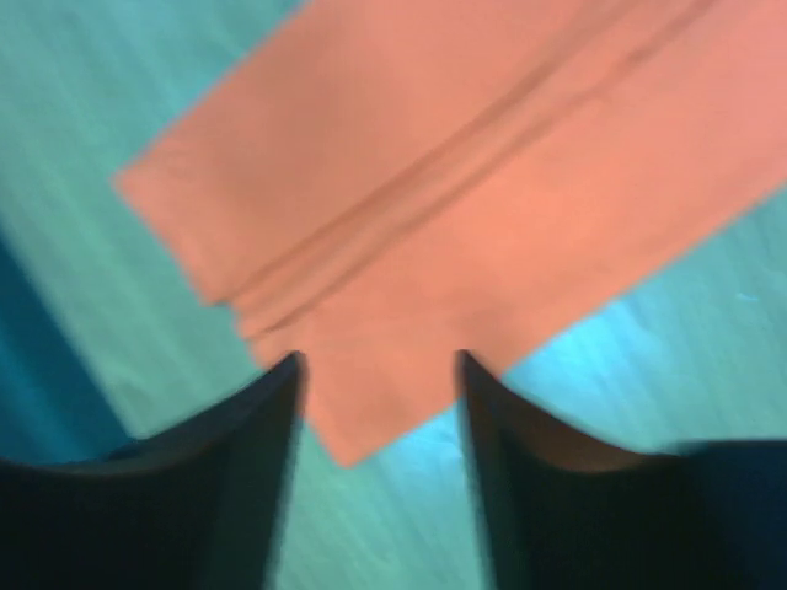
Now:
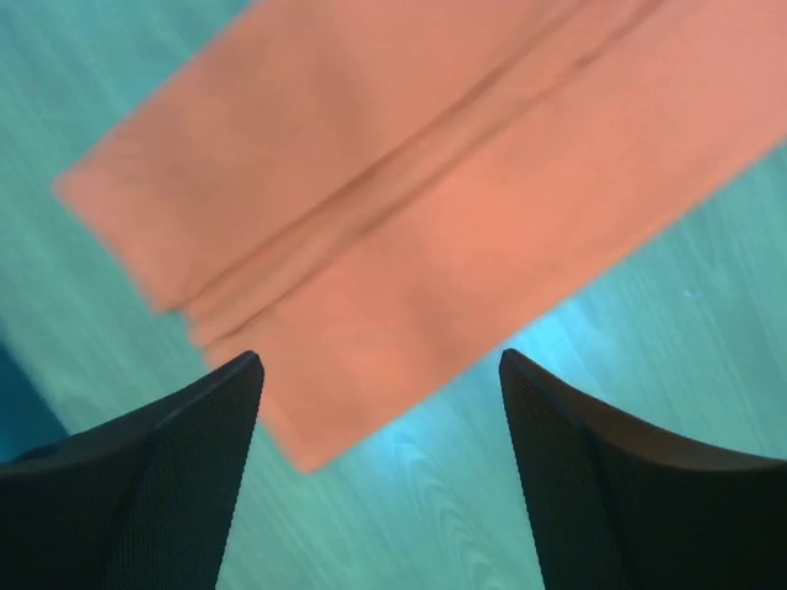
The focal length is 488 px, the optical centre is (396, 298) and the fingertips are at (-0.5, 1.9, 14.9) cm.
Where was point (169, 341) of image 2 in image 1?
[216, 333]
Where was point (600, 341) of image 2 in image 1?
[648, 343]
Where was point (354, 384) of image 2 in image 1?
[395, 379]
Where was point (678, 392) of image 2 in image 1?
[727, 399]
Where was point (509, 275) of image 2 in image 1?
[555, 274]
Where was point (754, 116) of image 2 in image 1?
out of view
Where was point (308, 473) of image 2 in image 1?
[347, 467]
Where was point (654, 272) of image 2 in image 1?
[707, 273]
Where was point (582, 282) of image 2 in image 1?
[631, 281]
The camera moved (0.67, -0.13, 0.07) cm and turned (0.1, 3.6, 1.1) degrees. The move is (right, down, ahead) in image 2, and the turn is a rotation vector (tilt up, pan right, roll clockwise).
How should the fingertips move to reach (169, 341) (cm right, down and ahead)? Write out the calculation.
In image 1: (216, 333)
Lens distortion: small
Without the rotation = (216, 333) rotated by (-0.1, -3.6, -1.1) degrees = (181, 339)
Parallax in x = 181 - 169 = 12 px
Pixels from centre = 181 - 396 = -215 px
Depth = (focal length * move right - pixels from centre * move ahead) / parallax = (488 * 0.67 - (-215) * 0.07) / 12 = (326.96 - (-15.05)) / 12 = 342.01 / 12 = 28.5 cm
Right of the camera = (x - centre x) * depth / focal length = (169 - 396) * 28.5 / 488 = -13.3 cm
Down from the camera = (y - centre y) * depth / focal length = (341 - 298) * 28.5 / 488 = 2.5 cm
From the fingertips = (right, down, depth) - fingertips = (-13.3, 2.5, 28.5) - (-0.5, 1.9, 14.9) = (-12.8, 0.6, 13.6) cm
Would closing now pinch that exact spot? no
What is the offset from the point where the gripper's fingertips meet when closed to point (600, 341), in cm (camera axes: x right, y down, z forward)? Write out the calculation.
In image 1: (648, 343)
Lens distortion: small, but there's too little parallax to triangulate reliably
Depth ≈ 28.3 cm
Right of the camera ≈ 12.0 cm
Down from the camera ≈ 2.5 cm
From the fingertips = (right, down, depth) - fingertips = (12.0, 2.5, 28.3) - (-0.5, 1.9, 14.9) = (12.5, 0.6, 13.4) cm
Would closing now pinch that exact spot? no
